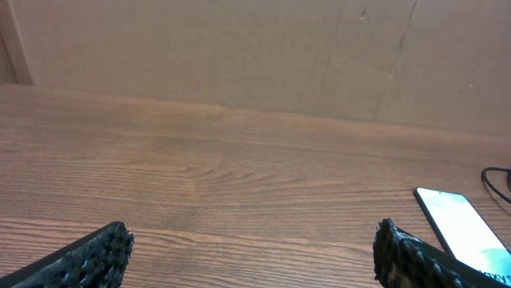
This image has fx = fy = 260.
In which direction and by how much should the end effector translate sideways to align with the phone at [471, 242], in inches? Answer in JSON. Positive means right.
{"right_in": 10}
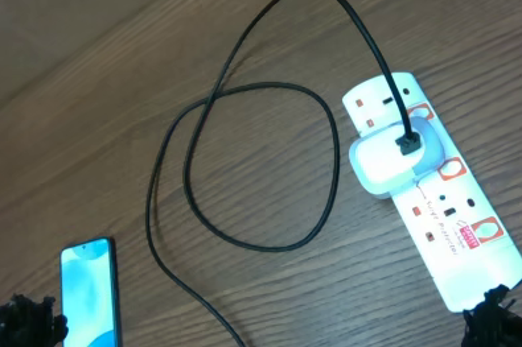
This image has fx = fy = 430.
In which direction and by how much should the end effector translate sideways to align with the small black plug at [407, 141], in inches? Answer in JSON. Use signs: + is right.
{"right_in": 4}
